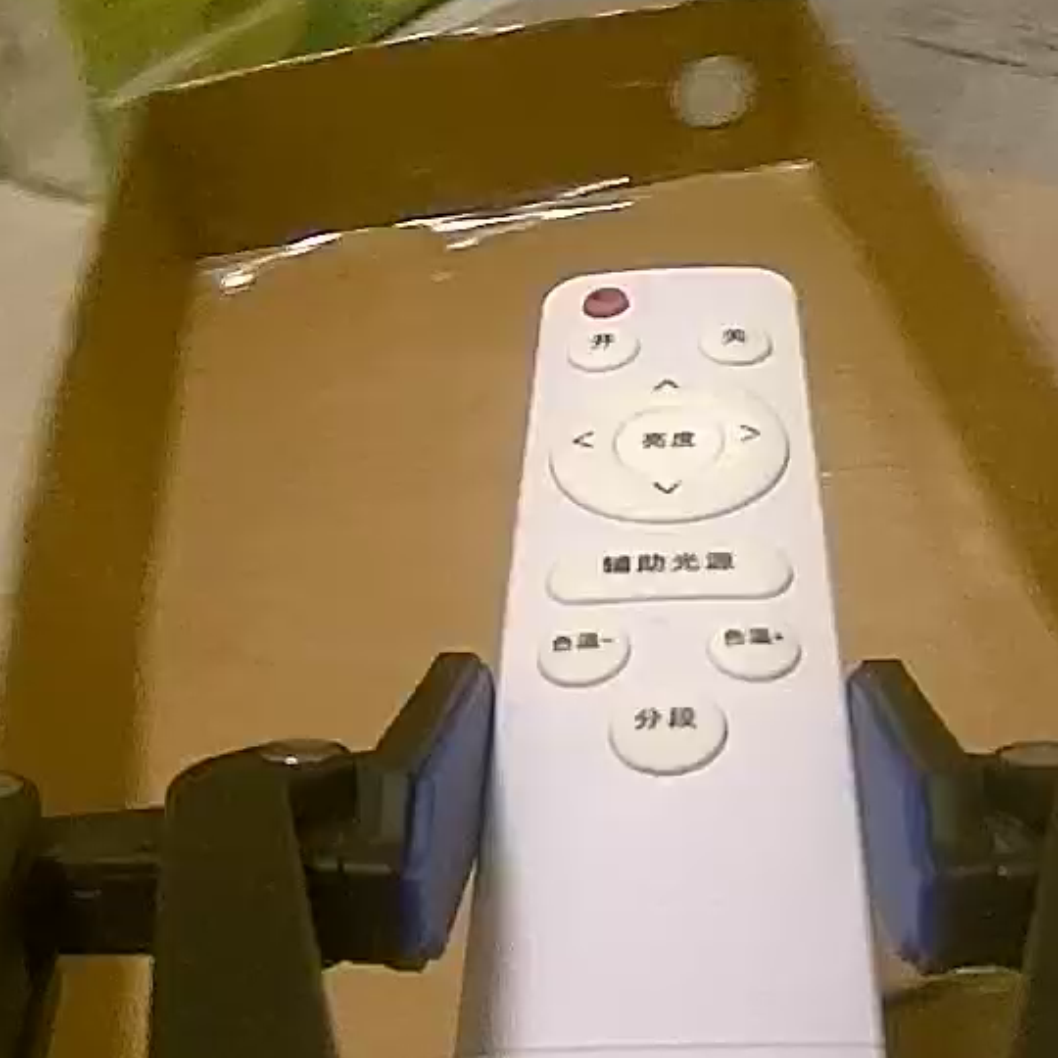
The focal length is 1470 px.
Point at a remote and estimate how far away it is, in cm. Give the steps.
Position in the image: (671, 643)
Edges: (498, 677), (843, 677)
Size in the image = 843 - 498 = 345 px
Physical size ≈ 3.3 cm
Depth = focal length · physical size / size in the image = 1470 · 3.3 / 345 = 14.1 cm
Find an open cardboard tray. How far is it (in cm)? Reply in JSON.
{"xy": [1029, 349], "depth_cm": 30.9}
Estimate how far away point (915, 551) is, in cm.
33.7
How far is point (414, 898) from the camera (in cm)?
10.0
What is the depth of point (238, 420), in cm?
39.2
